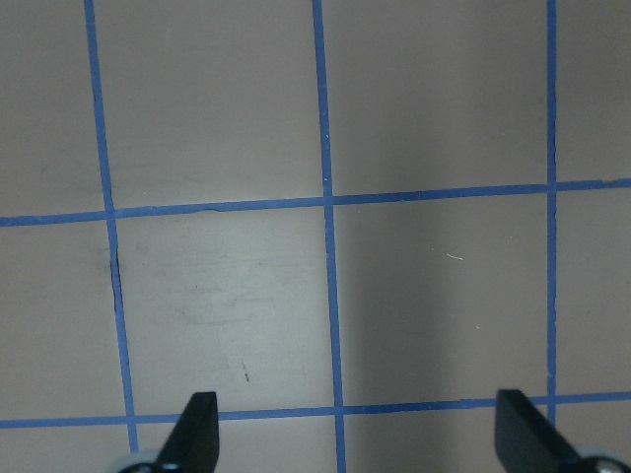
distance camera the spot at [143, 239]
Report lengths in inches. Format: JSON
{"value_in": 19.9}

camera to the spot at [431, 444] distance pls
Report lengths in inches. Format: JSON
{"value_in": 20.6}

how far away is the spot at [299, 401] from the camera in this shot
Report lengths in inches. Format: JSON
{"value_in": 20.5}

How far are the spot at [143, 239] and the spot at [299, 401] from each other? Report lengths in inches. Format: JSON
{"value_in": 10.0}

Is the spot at [543, 307] nearer than 41 in to the camera or not? Format: JSON
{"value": true}

What distance separates the spot at [206, 313] from the camera? Report lengths in inches. Format: JSON
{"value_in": 20.2}

How far does the spot at [501, 210] lie from the point of view of this shot? Report lengths in inches. Format: JSON
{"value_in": 19.4}

More than 30 in between the camera and the spot at [382, 98]? Format: JSON
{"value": false}

